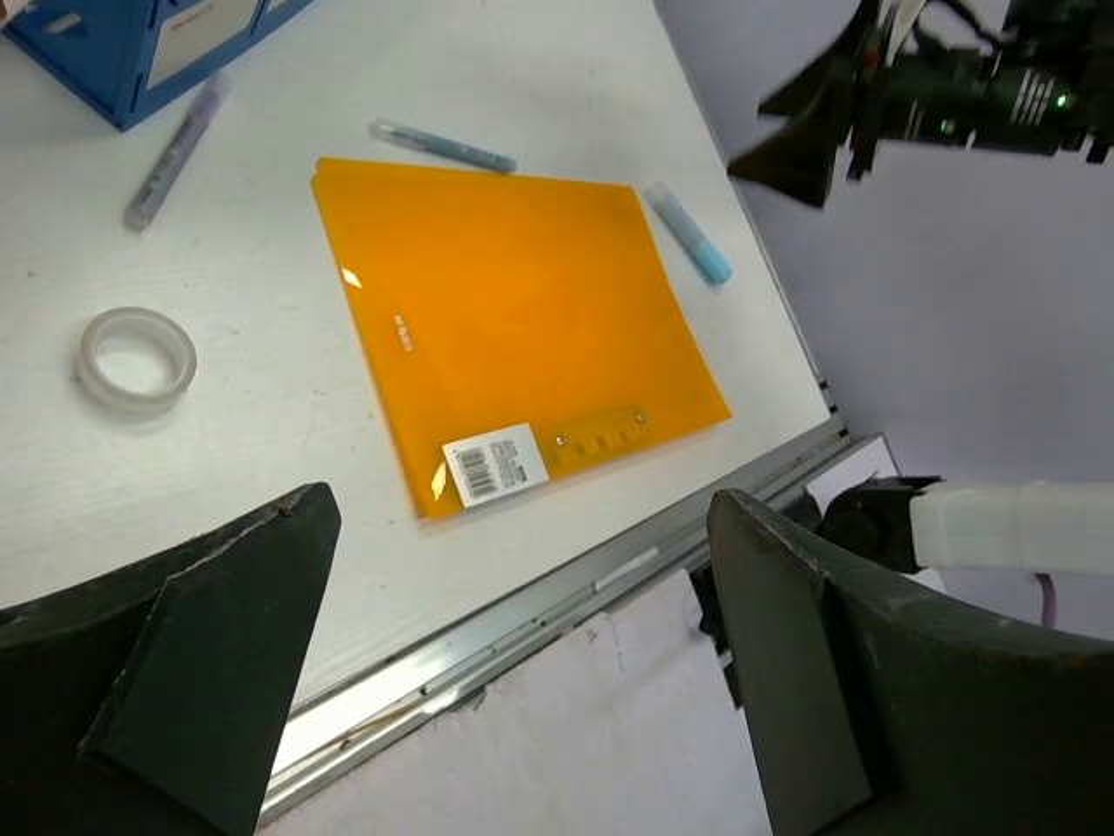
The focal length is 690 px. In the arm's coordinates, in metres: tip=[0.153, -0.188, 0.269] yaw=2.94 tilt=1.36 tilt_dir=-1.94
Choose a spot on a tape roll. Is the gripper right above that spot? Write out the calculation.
Tape roll: at (141, 323)
Where the gripper would land: (212, 622)
Error right in the image ≈ -0.065 m
Error up in the image ≈ 0.139 m
Image right, in the arm's axes = (cos(yaw), sin(yaw)) = (cos(2.94), sin(2.94)) = (-0.980, 0.200)
Image up, in the arm's axes = (-sin(yaw), cos(yaw)) = (-0.200, -0.980)
Move = error right × image right + error up × image up = -0.065 × (-0.980, 0.200) + 0.139 × (-0.200, -0.980) = (0.036, -0.149) m
Target = tip + move = (0.153, -0.188) + (0.036, -0.149) = (0.189, -0.337) m
Length of the move = √(0.036² + (-0.149)²) = 0.153 m
Lined up (within 0.02 m)? 0.153 ≥ 0.02, so no
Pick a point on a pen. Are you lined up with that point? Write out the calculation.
Pen: at (392, 131)
Where the gripper would land: (212, 622)
Error right in the image ≈ 0.050 m
Error up in the image ≈ 0.343 m
Image right, in the arm's axes = (cos(yaw), sin(yaw)) = (cos(2.94), sin(2.94)) = (-0.980, 0.200)
Image up, in the arm's axes = (-sin(yaw), cos(yaw)) = (-0.200, -0.980)
Move = error right × image right + error up × image up = 0.050 × (-0.980, 0.200) + 0.343 × (-0.200, -0.980) = (-0.118, -0.326) m
Target = tip + move = (0.153, -0.188) + (-0.118, -0.326) = (0.035, -0.514) m
Length of the move = √((-0.118)² + (-0.326)²) = 0.347 m
Lined up (within 0.02 m)? 0.347 ≥ 0.02, so no
